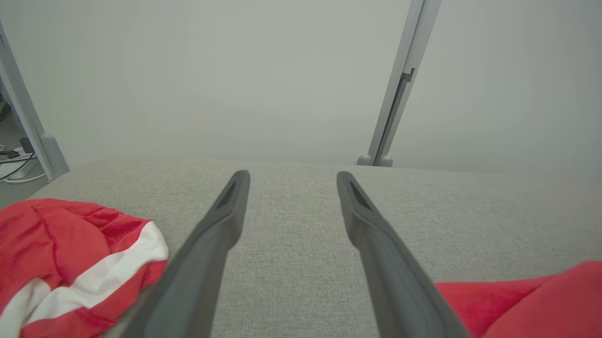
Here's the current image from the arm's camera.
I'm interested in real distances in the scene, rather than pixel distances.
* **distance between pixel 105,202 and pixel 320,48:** 20.6 in.
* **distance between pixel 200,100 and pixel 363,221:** 25.3 in.
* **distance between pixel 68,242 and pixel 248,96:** 19.7 in.
